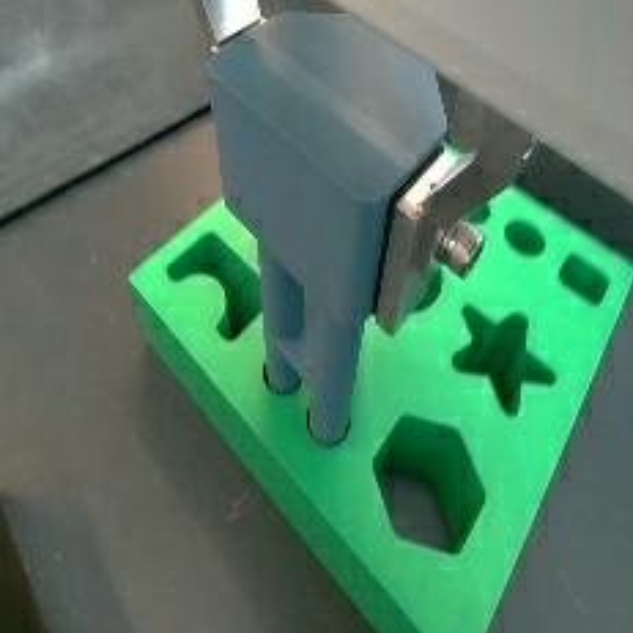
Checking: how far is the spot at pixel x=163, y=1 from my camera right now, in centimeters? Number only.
40.2

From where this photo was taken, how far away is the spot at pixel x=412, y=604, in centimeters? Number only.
17.8

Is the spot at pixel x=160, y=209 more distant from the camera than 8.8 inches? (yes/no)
Yes.

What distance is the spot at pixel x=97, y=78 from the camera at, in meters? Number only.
0.370

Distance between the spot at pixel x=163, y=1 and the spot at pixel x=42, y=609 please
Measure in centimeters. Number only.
39.1

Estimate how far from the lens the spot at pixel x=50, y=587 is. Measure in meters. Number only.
0.217

